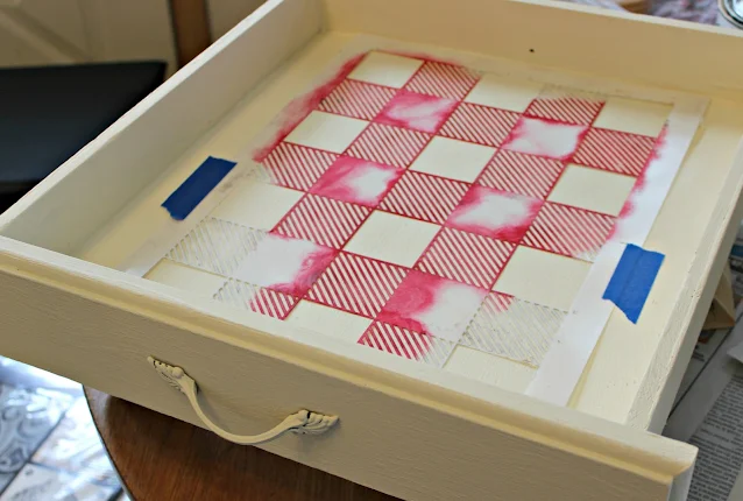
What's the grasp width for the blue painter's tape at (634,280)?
0.9 inches.
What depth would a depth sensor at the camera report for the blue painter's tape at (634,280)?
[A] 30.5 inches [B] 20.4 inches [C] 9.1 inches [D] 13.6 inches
A
